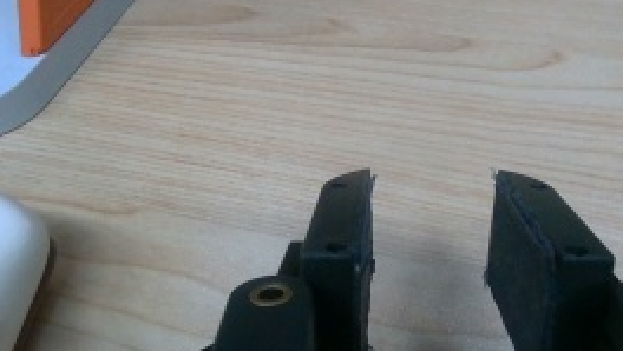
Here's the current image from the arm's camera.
1. What's the range from the camera to the point at (76, 333)?
5.2 inches
2. Which of the point at (437, 48) or the point at (74, 305) is the shorter distance from the camera?
the point at (74, 305)
3. Give me the range from the camera to the point at (338, 302).
3.0 inches
4. What's the camera depth reading for the point at (175, 196)?
6.1 inches
5. Compute the depth of the point at (130, 293) in camera coordinates.
5.4 inches
6. quick q: the point at (282, 74) under 11 inches from the cam? Return a boolean.
true
7. Estimate how far the point at (130, 293) lies from the point at (338, 302) in the physical scene.
3.2 inches
